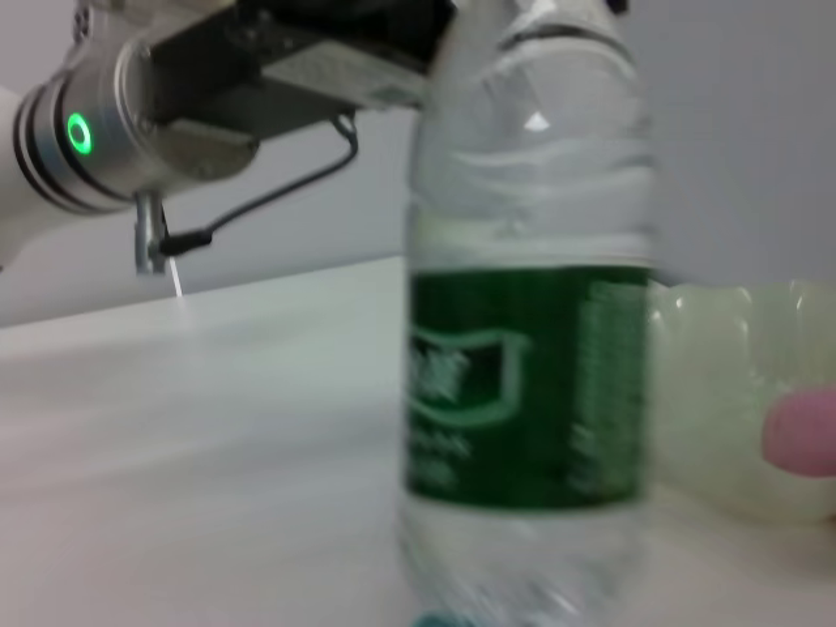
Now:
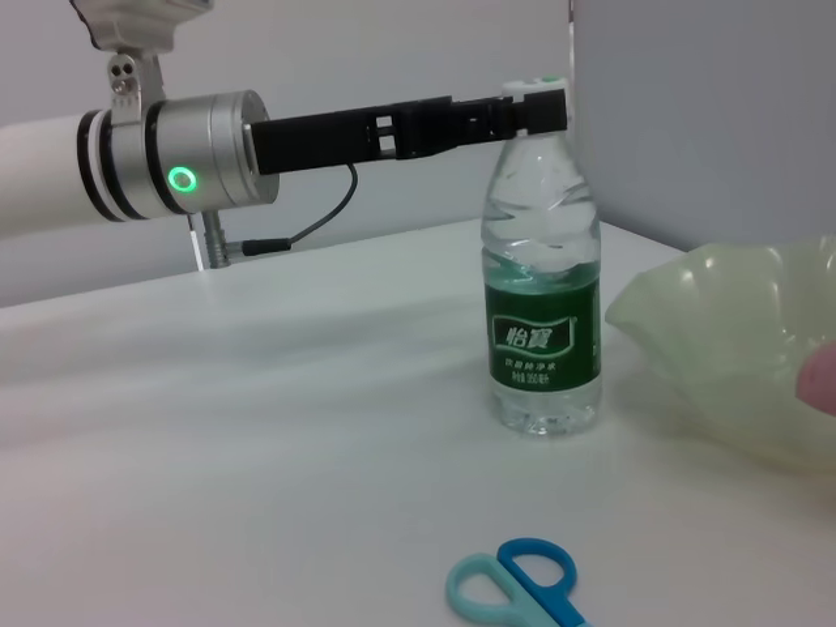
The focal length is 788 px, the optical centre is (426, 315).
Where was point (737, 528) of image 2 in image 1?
[697, 583]
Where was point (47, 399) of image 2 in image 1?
[16, 432]
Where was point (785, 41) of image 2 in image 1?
[758, 81]
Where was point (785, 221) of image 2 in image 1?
[758, 258]
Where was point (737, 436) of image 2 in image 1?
[701, 486]
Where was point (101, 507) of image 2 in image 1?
[63, 551]
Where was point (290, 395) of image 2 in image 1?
[261, 431]
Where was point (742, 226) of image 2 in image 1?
[716, 261]
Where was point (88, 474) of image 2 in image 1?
[52, 515]
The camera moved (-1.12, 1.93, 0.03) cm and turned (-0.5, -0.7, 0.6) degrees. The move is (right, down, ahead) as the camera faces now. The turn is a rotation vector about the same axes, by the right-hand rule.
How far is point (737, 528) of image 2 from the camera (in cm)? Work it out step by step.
Match in image 1: (697, 583)
Lens distortion: small
Corrected for the turn = (697, 583) rotated by (0.5, 0.7, -0.6) degrees = (710, 574)
Shift in y = 574 - 528 = 46 px
Pixels from centre = 574 - 315 = 259 px
Depth = (focal length * move down - pixels from centre * move ahead) / shift = (788 * 1.93 - 259 * 0.03) / 46 = (1520.84 - 7.77) / 46 = 1513.07 / 46 = 32.9 cm
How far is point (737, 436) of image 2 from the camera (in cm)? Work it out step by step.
Match in image 1: (701, 486)
Lens distortion: small
Corrected for the turn = (701, 486) rotated by (0.5, 0.7, -0.6) degrees = (713, 477)
Shift in y = 477 - 436 = 41 px
Pixels from centre = 477 - 315 = 162 px
Depth = (focal length * move down - pixels from centre * move ahead) / shift = (788 * 1.93 - 162 * 0.03) / 41 = (1520.84 - 4.86) / 41 = 1515.98 / 41 = 37.0 cm
